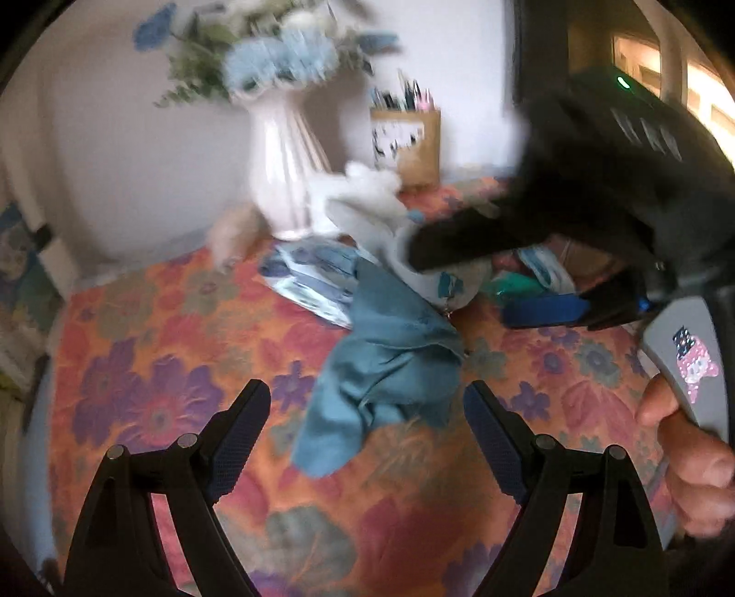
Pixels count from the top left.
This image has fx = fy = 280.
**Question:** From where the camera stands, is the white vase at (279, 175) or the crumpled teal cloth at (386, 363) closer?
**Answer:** The crumpled teal cloth

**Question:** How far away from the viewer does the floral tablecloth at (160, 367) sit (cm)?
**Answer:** 18.7 cm

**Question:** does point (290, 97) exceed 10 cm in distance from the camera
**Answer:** Yes

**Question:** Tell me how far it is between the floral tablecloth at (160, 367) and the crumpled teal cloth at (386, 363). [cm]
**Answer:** 18.5 cm

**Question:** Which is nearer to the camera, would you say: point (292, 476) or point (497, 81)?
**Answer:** Point (292, 476)

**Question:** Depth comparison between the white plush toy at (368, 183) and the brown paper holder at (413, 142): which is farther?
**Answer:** The brown paper holder

